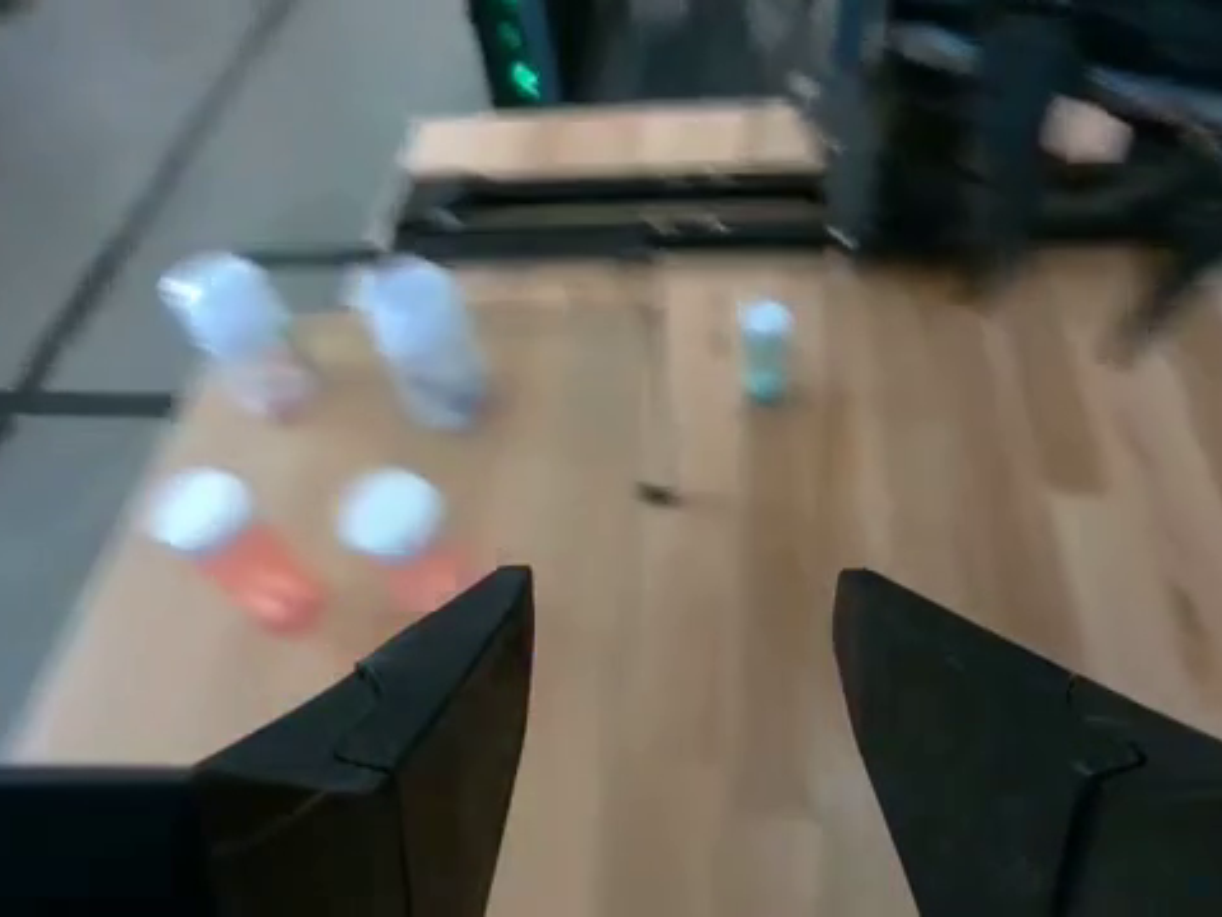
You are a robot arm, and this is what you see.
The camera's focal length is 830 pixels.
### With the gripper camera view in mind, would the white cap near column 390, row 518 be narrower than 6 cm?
yep

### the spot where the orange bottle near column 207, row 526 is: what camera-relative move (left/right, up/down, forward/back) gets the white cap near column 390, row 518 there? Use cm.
left 5.4 cm, down 0.3 cm and forward 0.4 cm

